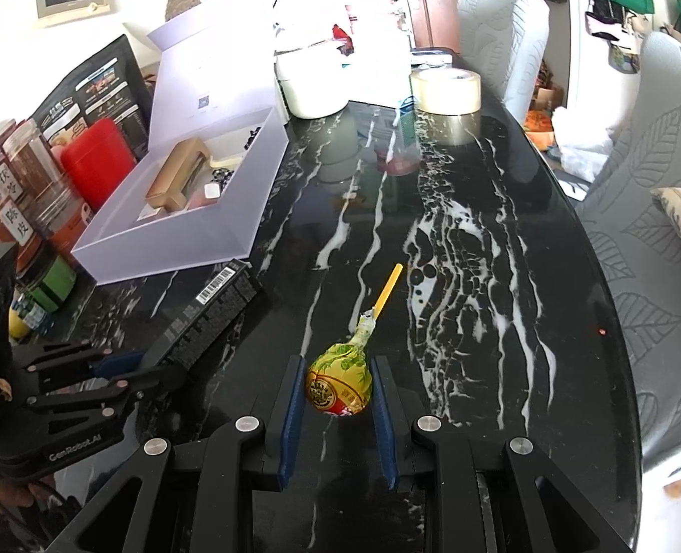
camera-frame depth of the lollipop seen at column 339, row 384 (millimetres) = 103
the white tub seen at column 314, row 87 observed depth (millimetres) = 386
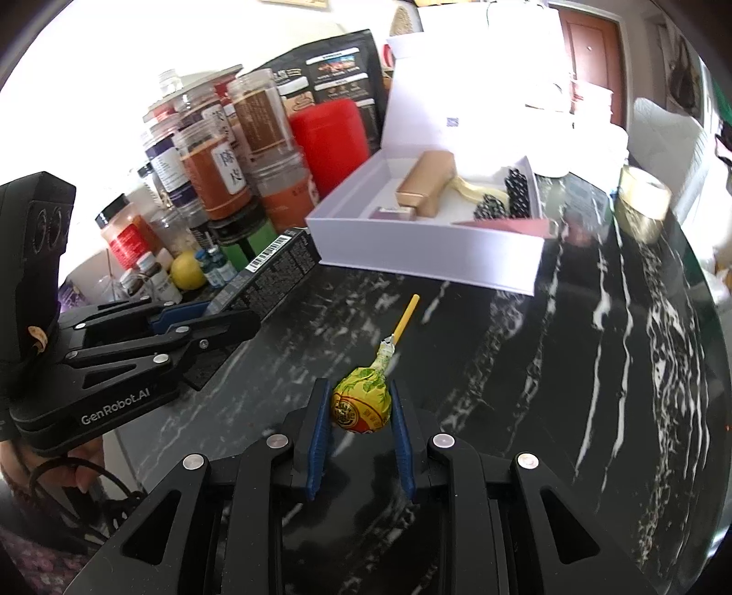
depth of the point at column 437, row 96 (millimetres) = 338
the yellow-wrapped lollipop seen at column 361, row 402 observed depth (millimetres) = 104
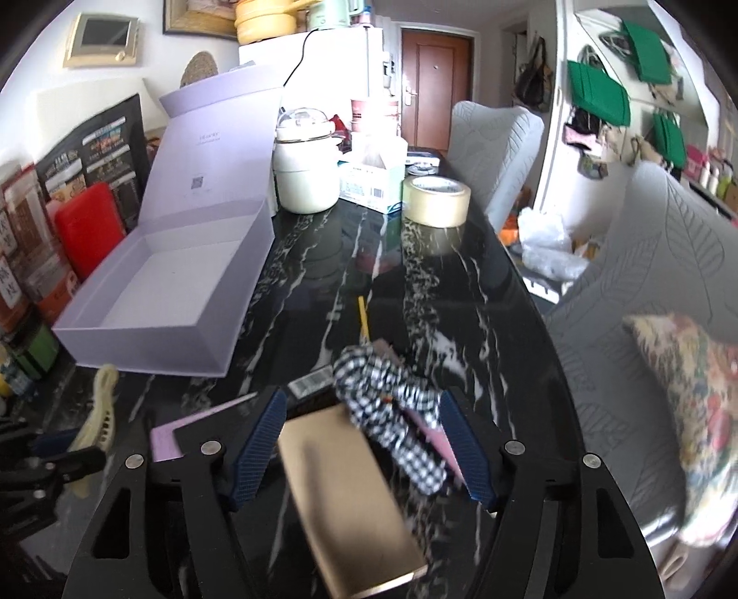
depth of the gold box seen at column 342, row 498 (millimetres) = 112
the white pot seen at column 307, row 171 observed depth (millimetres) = 361
